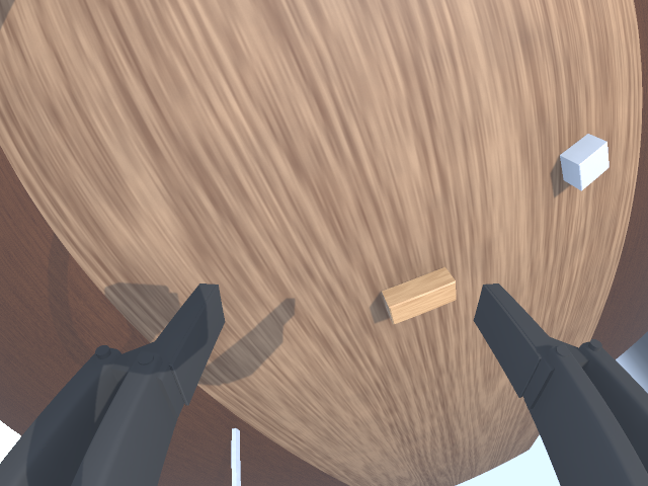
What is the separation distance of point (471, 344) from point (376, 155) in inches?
12.11

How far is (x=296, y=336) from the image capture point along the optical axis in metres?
0.324

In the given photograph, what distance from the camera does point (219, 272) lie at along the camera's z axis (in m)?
0.268

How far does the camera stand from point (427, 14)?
7.08 inches

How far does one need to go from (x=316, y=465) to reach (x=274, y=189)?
1.956 feet

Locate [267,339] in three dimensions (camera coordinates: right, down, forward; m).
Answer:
(-0.059, 0.102, 0.321)

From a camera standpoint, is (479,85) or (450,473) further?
(450,473)

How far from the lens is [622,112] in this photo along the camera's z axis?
236 mm

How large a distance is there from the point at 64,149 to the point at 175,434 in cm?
261.8

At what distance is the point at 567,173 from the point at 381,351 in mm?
293

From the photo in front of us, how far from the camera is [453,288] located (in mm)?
287

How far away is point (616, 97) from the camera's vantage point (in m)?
0.226

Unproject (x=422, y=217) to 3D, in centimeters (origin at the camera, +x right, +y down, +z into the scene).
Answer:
(8.7, -2.3, 27.0)

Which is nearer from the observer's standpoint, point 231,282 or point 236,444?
point 231,282

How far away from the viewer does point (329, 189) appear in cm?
24.4

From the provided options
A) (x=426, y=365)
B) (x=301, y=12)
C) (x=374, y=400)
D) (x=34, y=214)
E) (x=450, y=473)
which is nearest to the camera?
(x=301, y=12)

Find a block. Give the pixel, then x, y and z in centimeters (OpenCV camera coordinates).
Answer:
(419,295), at (8.9, 4.9, 28.6)

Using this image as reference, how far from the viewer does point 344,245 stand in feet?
0.896
